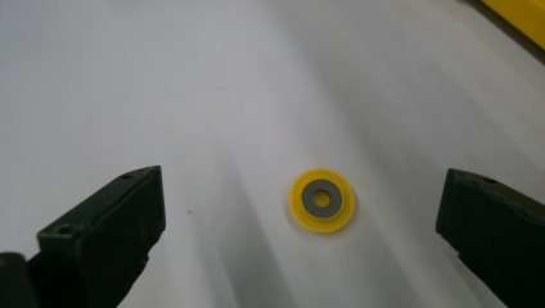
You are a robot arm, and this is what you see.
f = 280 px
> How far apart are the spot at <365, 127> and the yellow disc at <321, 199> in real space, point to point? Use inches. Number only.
2
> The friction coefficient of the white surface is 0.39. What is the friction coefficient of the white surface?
The white surface's friction coefficient is 0.39.
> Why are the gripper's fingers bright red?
They aren't red; they're black.
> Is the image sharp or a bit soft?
A bit soft and grainy
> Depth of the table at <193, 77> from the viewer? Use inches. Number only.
7
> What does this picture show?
A small round yellow object with a gray ring sits on a white surface between two black gripper fingers.
